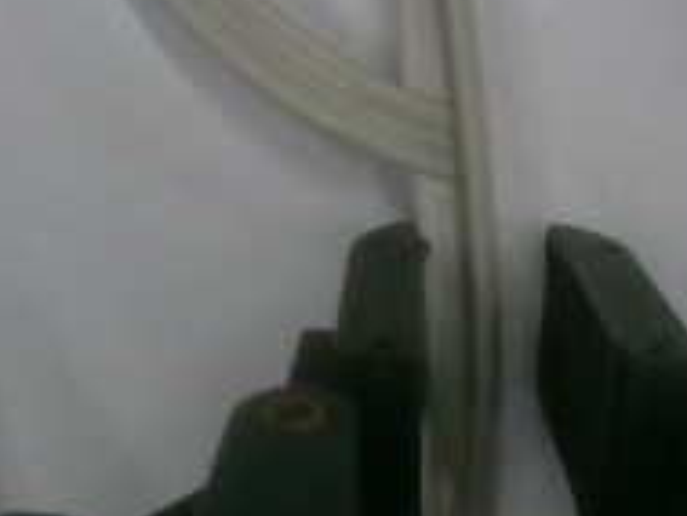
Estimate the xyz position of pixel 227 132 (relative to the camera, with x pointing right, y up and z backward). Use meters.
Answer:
(-0.016, 0.017, -0.110)

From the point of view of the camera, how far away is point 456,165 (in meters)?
0.086

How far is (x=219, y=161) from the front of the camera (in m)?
0.110

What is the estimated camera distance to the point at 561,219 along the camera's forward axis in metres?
0.105

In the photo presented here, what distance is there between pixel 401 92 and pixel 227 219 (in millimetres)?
35

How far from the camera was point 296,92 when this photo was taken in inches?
3.41

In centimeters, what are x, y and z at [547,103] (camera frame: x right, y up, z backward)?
(2.8, 2.1, -10.5)

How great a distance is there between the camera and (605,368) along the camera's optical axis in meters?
0.070

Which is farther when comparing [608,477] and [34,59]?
[34,59]

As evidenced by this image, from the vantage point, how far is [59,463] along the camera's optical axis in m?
0.113

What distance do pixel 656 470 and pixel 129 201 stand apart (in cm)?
7.6

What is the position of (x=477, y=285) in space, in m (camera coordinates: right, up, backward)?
(0.015, -0.003, -0.087)

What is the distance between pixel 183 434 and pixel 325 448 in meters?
0.053

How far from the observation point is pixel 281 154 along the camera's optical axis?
0.358 feet

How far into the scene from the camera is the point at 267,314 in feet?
0.360

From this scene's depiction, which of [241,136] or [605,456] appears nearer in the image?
[605,456]

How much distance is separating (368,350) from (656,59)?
0.063 metres

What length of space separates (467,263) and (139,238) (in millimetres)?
48

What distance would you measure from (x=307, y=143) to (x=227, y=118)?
0.46 inches

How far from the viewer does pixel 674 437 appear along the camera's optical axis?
68 mm
